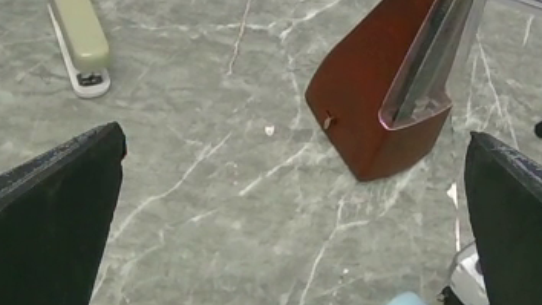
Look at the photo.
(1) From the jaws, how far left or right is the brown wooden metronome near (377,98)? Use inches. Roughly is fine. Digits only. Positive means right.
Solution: 2
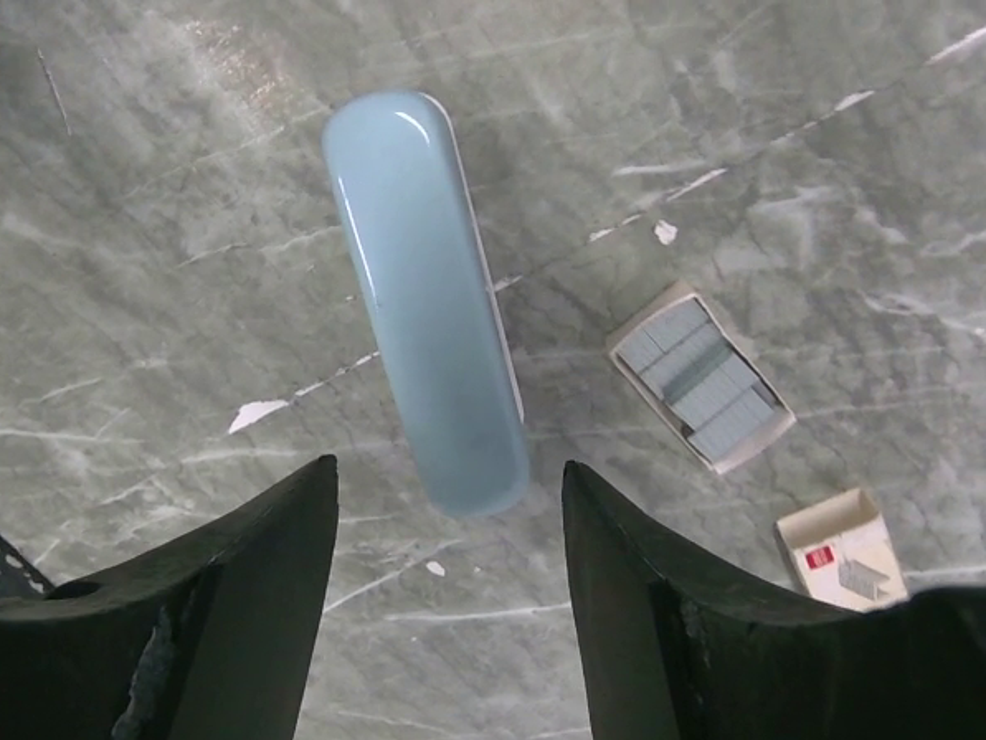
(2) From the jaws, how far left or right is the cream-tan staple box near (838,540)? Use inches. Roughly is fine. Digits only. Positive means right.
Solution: 5
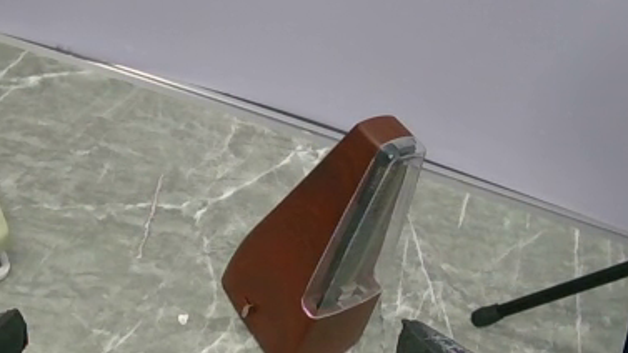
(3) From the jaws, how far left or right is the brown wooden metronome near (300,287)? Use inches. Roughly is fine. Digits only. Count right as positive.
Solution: 2
